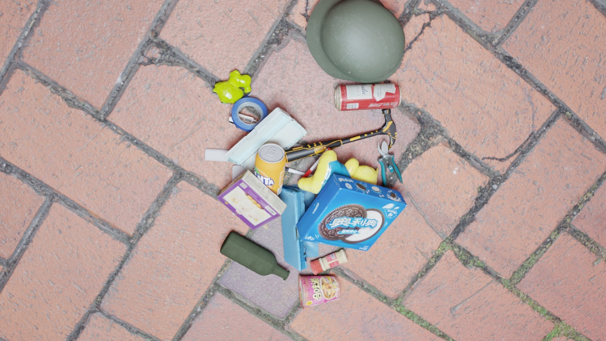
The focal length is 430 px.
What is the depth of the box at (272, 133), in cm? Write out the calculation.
Endpoints: (233, 163), (288, 113)
Physical size: about 19.6 cm
Apparent size = sqrt((288 - 233)^2 + (163 - 113)^2) = 74 px
Depth = focal length * physical size / apparent size = 430 * 19.6 / 74 = 113.9 cm
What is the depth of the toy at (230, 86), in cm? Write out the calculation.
Endpoints: (219, 100), (250, 76)
Physical size: about 10.1 cm
Apparent size = sqrt((250 - 219)^2 + (100 - 76)^2) = 39 px
Depth = focal length * physical size / apparent size = 430 * 10.1 / 39 = 111.4 cm
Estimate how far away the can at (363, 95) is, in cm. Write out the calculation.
Endpoints: (334, 97), (400, 95)
Physical size: about 17.5 cm
Apparent size = sqrt((400 - 334)^2 + (97 - 95)^2) = 66 px
Depth = focal length * physical size / apparent size = 430 * 17.5 / 66 = 114.0 cm
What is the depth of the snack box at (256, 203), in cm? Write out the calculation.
Endpoints: (230, 181), (272, 219)
Physical size: about 15.2 cm
Apparent size = sqrt((272 - 230)^2 + (219 - 181)^2) = 57 px
Depth = focal length * physical size / apparent size = 430 * 15.2 / 57 = 114.7 cm
